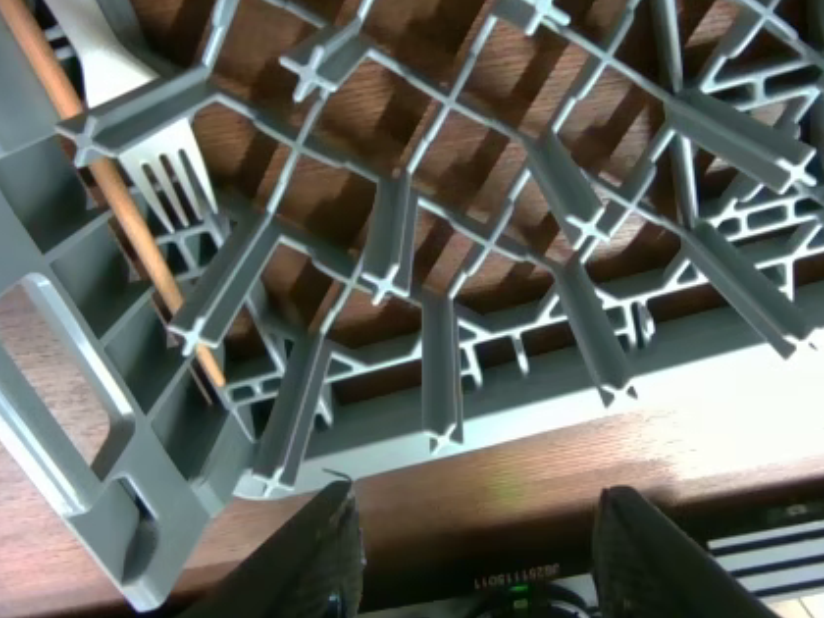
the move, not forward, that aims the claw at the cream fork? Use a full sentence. Move 4.2 in left and 0.8 in up to align with the cream fork.
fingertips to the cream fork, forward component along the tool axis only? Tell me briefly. Approx. 5.4 in.
